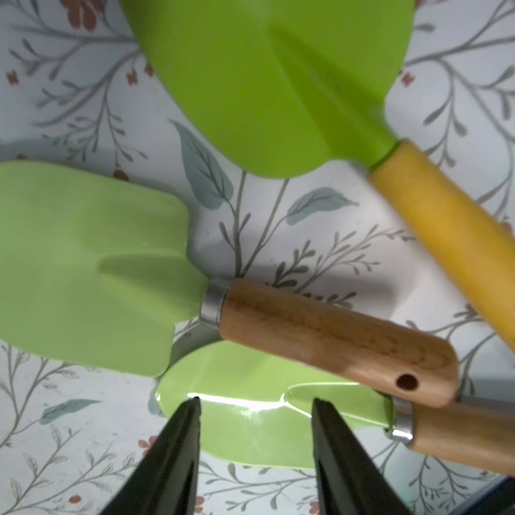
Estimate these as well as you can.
How far ahead of the fingertips, along the approach axis, is the yellow handle @ (505,271), in m? Digits only.
0.017
How far ahead of the fingertips, along the approach axis, is the wooden handle @ (306,324), in m? Digits only.
0.015
Is the wooden handle @ (306,324) positioned to the left or right of the gripper in this frame?
right
lateral offset of the yellow handle @ (505,271) from the gripper fingers, in m? Digits only. Use signs: + is right.
+0.078
Operator here: in the gripper camera, should I jog up or down to aim at the wooden handle @ (306,324)?
up
